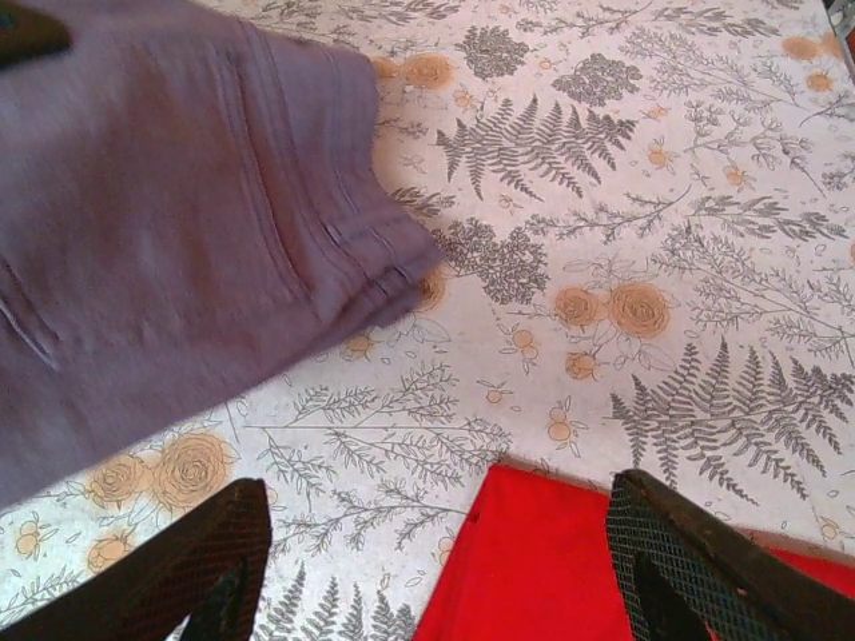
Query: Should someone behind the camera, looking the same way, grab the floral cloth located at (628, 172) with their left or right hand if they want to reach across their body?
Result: Left
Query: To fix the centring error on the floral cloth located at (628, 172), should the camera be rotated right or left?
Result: Right
